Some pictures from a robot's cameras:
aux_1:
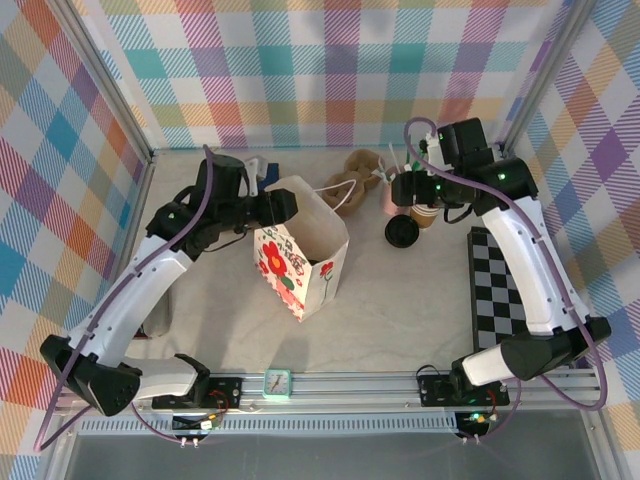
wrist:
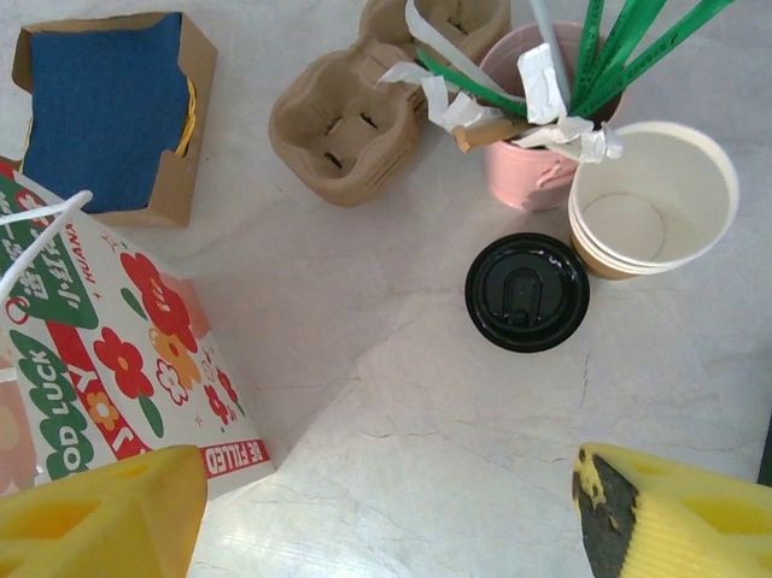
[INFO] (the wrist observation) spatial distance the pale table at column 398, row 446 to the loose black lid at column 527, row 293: 0.166 m
